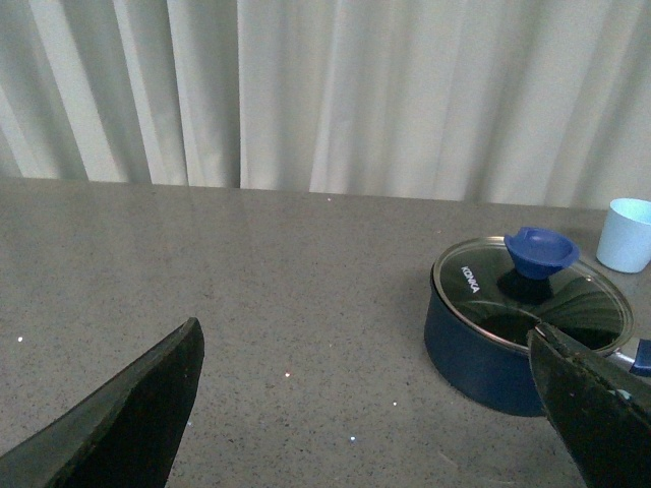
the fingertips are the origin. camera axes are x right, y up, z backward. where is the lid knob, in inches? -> (7.1, 0.8, -9.9)
